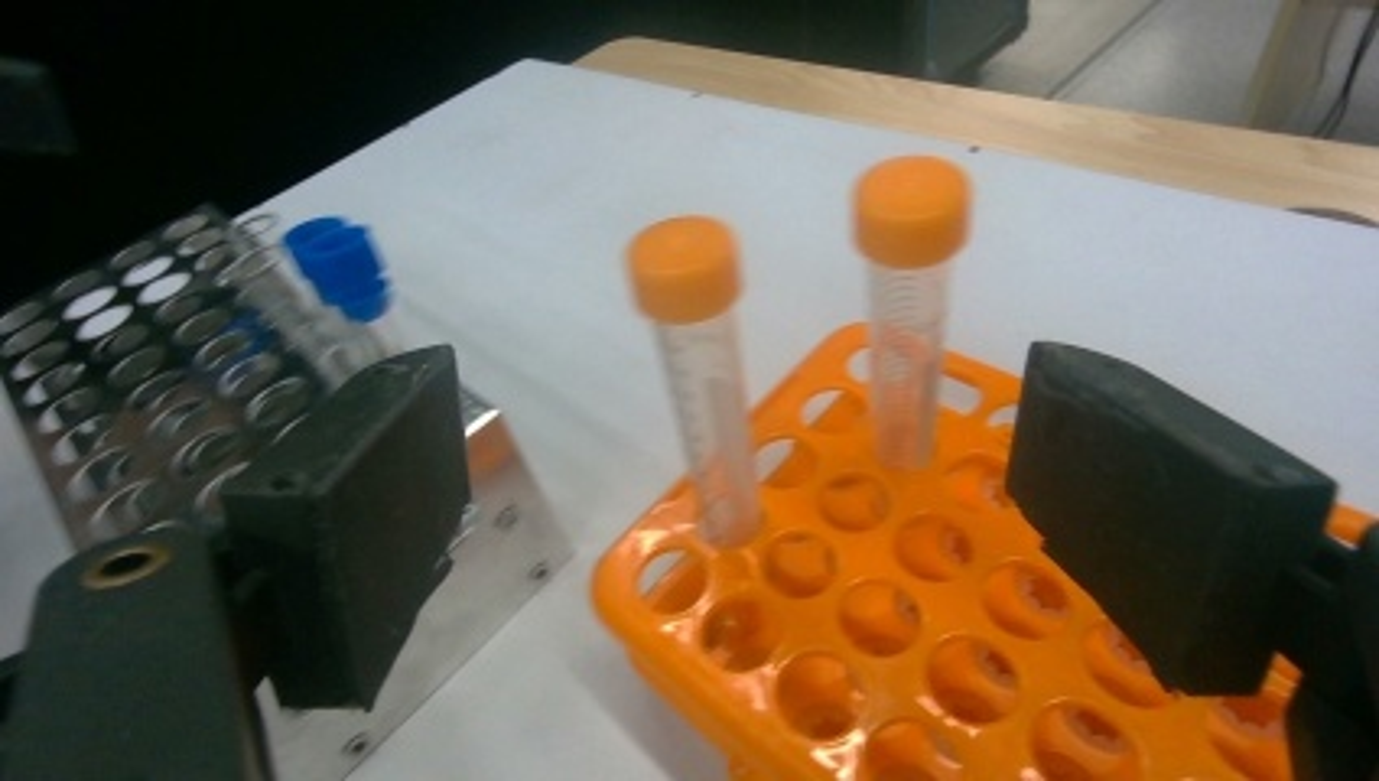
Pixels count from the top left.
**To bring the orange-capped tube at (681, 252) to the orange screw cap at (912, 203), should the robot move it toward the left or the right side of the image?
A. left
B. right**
B

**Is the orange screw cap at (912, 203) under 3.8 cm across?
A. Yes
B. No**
A

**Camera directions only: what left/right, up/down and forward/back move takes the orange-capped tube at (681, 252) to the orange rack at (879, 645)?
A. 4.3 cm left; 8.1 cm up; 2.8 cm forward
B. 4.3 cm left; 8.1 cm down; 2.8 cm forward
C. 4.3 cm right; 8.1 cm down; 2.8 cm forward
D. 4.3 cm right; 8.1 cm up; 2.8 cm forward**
C

